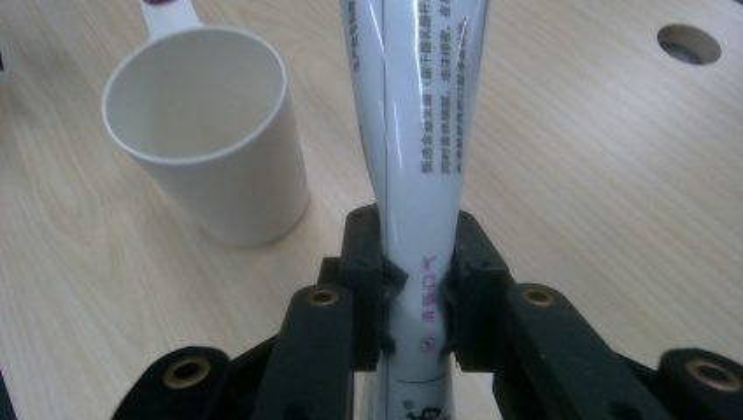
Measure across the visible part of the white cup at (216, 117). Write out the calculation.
True span ≈ 11.4 cm
Endpoints: (145, 46), (306, 207)
Span in the image = √((306 - 145)² + (207 - 46)²) = 228 px
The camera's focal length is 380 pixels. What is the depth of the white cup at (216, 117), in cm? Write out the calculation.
Depth = focal length · true span / span in the image = 380 · 11.4 / 228 = 19.0 cm
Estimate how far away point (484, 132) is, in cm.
27.0
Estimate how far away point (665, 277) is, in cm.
22.3
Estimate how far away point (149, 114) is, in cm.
18.0
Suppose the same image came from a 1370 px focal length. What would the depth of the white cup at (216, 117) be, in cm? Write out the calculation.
Depth = focal length · true span / span in the image = 1370 · 11.4 / 228 = 68.5 cm
